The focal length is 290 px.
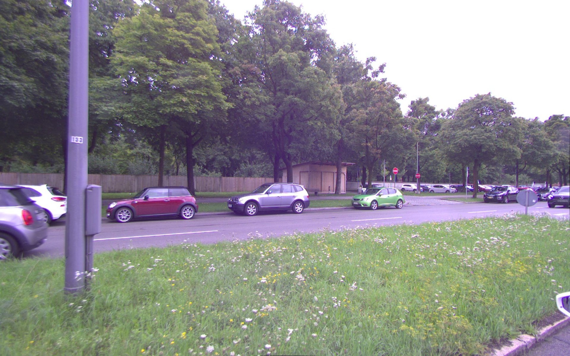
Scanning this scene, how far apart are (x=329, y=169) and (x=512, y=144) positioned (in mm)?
21599

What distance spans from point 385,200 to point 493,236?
1359cm

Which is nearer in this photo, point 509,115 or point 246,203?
point 246,203

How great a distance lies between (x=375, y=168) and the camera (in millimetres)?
58323

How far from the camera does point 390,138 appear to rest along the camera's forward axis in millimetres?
22722

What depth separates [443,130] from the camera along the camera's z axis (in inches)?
1260

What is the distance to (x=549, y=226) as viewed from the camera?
25.7 feet

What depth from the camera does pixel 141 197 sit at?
1208 cm

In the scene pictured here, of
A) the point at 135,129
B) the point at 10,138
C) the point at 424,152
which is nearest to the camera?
the point at 10,138

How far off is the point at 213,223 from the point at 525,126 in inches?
1598

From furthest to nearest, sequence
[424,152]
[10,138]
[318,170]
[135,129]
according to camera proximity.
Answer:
[424,152]
[318,170]
[135,129]
[10,138]

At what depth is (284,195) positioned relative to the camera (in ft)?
50.9

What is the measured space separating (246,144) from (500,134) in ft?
91.7

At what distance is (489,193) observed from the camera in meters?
28.2

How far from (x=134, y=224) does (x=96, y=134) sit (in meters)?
13.2

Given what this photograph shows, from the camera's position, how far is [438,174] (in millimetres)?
74654

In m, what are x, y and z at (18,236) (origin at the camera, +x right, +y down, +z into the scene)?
(-4.75, 0.95, 5.16)

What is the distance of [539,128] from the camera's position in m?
40.7

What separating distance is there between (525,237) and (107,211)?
1345cm

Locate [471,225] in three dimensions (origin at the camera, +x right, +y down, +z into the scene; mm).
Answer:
(5255, 1232, 8319)

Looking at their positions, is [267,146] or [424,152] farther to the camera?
[424,152]

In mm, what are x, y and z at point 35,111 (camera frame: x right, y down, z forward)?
(-12936, -3419, 15030)

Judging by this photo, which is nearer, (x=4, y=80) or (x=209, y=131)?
(x=4, y=80)
